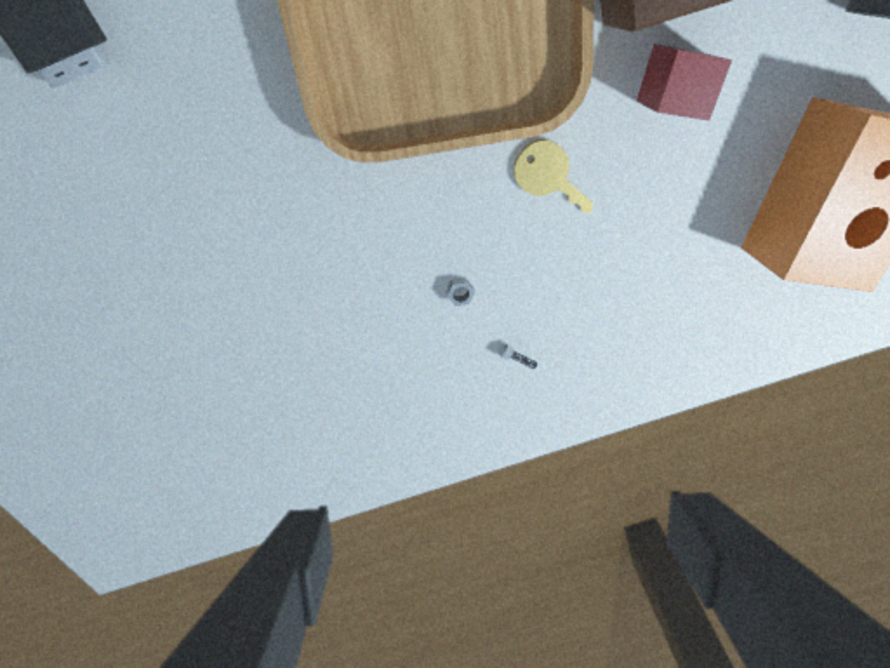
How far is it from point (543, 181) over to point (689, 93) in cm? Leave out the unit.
7.1

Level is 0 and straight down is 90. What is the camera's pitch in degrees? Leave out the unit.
58

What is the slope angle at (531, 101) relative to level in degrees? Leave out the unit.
0

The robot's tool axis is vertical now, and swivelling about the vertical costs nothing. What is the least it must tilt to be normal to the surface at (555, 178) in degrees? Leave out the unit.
1

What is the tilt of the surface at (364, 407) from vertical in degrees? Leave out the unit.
90

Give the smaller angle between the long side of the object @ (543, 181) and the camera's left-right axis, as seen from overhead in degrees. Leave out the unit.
48

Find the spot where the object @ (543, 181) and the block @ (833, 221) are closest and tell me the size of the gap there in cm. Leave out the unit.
8.9

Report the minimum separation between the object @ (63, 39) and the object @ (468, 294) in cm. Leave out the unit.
17.3

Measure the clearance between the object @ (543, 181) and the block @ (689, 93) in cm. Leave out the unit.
3.8

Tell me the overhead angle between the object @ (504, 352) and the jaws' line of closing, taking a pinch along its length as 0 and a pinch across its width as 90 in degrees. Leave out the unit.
34

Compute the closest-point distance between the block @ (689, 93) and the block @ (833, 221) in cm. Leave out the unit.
6.0

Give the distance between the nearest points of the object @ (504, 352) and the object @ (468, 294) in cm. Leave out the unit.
3.6

